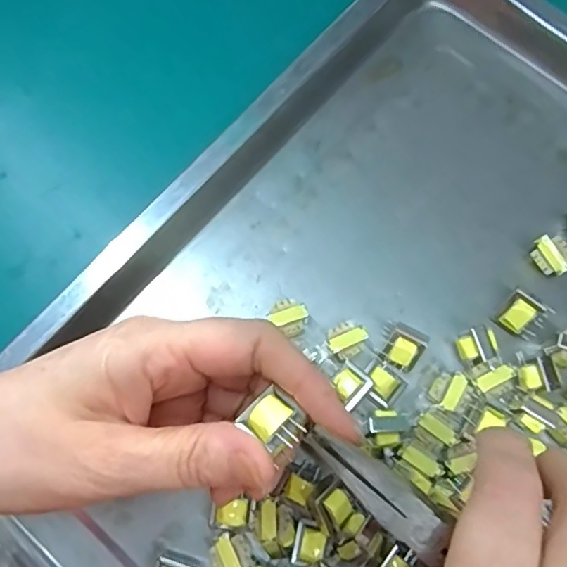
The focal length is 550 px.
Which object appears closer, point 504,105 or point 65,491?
point 65,491

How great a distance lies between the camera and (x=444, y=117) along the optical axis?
0.984 feet

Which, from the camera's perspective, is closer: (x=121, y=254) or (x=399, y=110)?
(x=121, y=254)

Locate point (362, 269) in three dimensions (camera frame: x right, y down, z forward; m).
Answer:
(0.040, -0.007, 0.279)

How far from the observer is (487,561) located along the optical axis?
0.147 m

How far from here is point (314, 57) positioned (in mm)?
285

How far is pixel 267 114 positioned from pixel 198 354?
0.496 feet

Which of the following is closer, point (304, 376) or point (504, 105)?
point (304, 376)

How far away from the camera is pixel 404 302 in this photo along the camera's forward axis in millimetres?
275

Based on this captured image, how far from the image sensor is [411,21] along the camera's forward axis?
310 mm

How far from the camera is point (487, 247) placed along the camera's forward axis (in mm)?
283

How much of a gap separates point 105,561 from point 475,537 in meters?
0.170

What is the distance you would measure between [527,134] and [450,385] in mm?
145

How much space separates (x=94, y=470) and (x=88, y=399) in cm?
2.1

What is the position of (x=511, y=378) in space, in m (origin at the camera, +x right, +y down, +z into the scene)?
(0.104, 0.043, 0.251)

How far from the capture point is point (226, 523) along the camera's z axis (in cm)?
23.5

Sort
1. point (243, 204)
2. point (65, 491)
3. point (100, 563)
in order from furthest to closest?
point (243, 204)
point (100, 563)
point (65, 491)

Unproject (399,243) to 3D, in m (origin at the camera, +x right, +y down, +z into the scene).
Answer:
(0.060, -0.021, 0.283)

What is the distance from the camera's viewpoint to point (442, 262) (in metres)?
0.281

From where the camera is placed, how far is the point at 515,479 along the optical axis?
0.508 feet

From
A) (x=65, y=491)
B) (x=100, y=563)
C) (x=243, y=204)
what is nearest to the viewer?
(x=65, y=491)

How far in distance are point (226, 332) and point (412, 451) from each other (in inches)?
4.50
